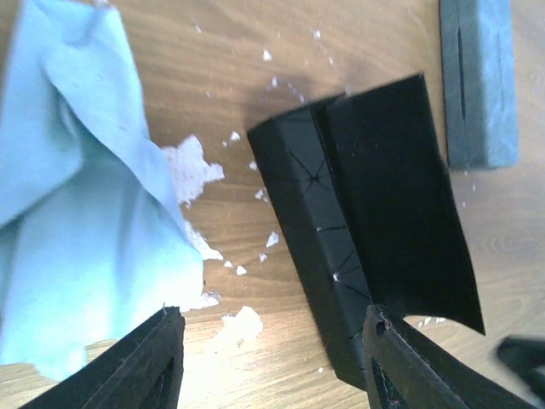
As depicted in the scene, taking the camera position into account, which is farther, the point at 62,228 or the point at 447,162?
the point at 447,162

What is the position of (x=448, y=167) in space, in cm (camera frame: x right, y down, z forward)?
(16.0, -3.7, 30.0)

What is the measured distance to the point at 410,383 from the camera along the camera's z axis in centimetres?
6.6

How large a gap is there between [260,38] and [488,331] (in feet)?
1.164

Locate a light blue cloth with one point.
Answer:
(77,213)

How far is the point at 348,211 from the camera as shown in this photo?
0.615ft

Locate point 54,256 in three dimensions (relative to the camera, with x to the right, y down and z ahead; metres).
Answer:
(-0.079, 0.018, 0.121)

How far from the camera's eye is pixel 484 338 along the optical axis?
33.4 cm

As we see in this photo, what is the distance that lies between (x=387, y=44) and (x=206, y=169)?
18.0 centimetres

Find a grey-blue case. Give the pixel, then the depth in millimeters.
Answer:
(478,84), 272 millimeters

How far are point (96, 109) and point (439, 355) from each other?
0.425 feet

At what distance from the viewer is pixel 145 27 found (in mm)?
148

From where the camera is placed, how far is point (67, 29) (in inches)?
4.93

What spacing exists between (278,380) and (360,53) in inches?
8.59

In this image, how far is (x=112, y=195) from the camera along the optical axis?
0.135 meters

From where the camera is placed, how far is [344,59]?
22.3cm

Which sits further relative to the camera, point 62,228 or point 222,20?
point 222,20

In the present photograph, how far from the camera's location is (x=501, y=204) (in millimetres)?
366

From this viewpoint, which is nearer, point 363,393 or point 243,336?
point 243,336
